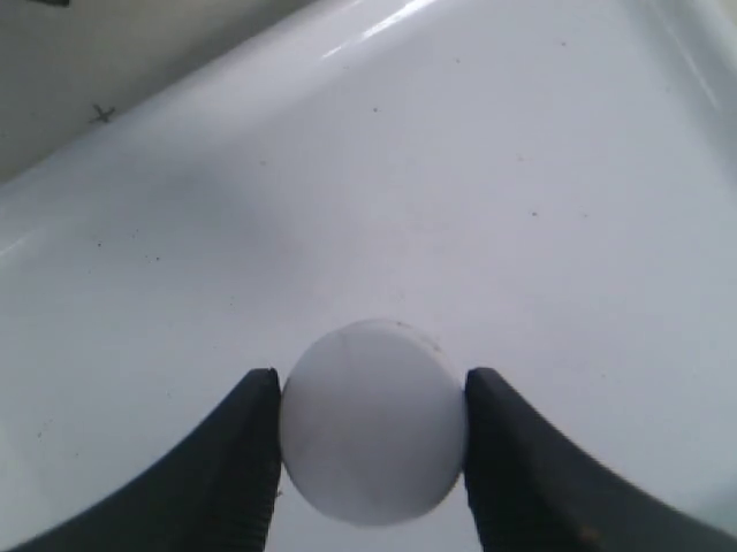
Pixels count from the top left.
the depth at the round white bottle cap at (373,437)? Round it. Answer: 10 cm
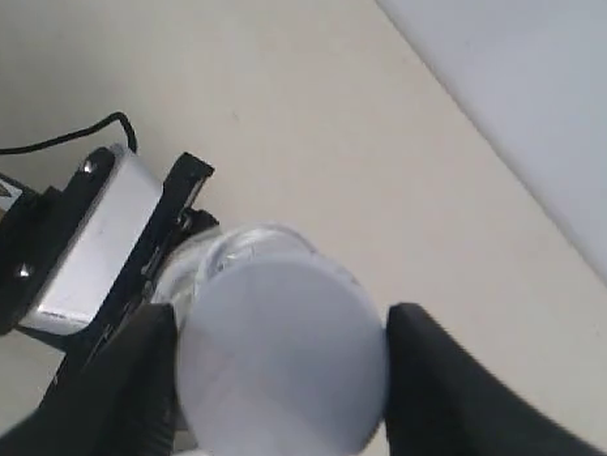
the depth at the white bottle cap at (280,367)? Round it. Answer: 10 cm
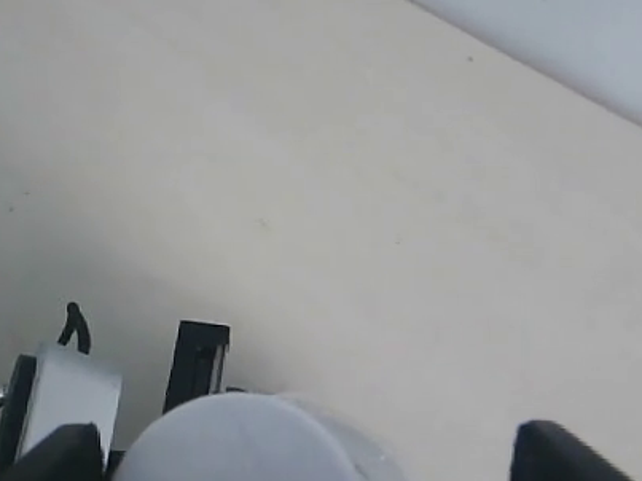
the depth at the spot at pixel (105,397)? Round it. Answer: 19 cm
